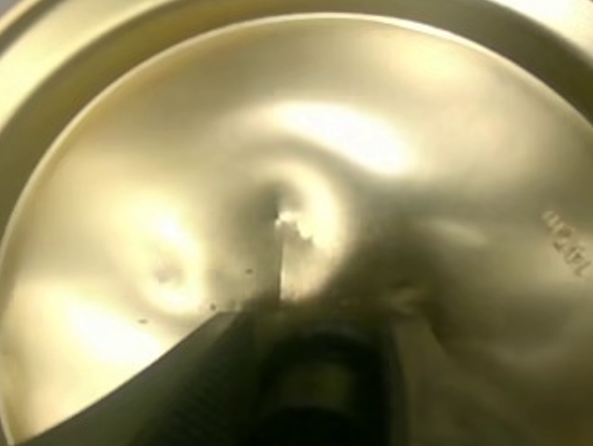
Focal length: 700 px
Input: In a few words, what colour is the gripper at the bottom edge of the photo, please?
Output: Black or very dark
Input: Tell me how far it is between the lid seen at (x=354, y=183) and the spot at (x=464, y=92).
Output: It's about 2.7 centimetres.
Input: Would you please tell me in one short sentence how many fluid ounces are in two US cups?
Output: There are 16 US fluid ounces in two US cups.
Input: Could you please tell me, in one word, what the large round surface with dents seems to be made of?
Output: Metal
Input: What's the z-distance of the spot at (x=404, y=244) from the camera?
Output: The spot at (x=404, y=244) sits about 13.7 centimetres away.
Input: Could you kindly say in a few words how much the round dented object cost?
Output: Sorry, the photo can't show that.
